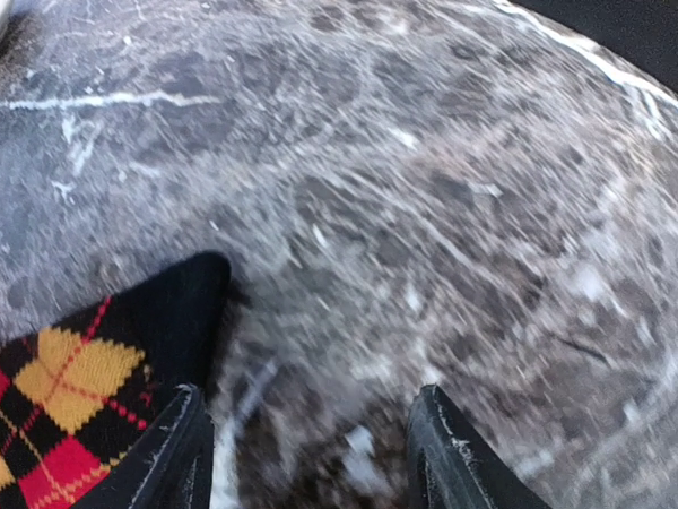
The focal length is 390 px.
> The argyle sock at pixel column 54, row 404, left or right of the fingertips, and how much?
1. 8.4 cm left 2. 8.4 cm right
1
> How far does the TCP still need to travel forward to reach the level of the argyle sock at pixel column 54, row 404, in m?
0.010 m.
